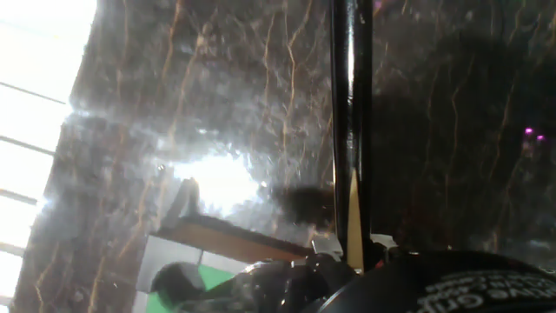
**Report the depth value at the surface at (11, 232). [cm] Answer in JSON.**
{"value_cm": 34.3}

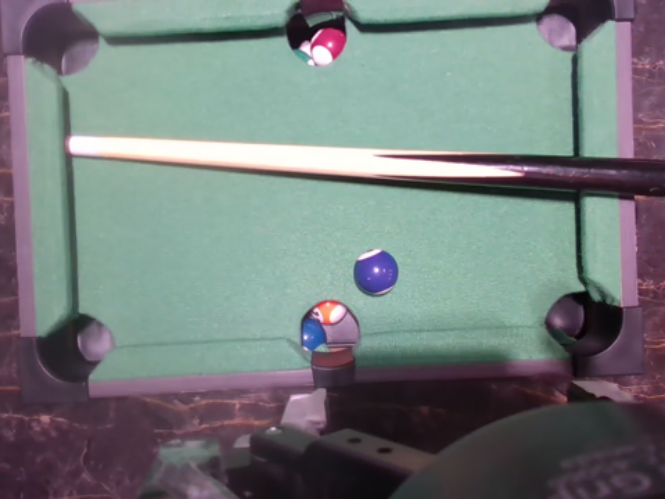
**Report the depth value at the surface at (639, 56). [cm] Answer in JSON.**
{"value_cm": 41.9}

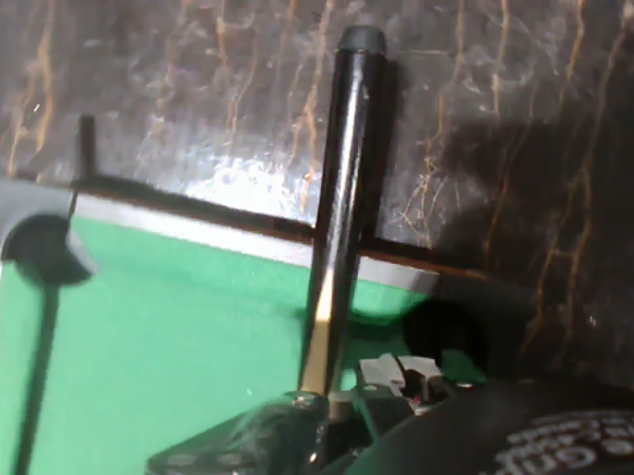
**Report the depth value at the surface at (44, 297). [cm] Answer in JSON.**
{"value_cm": 27.9}

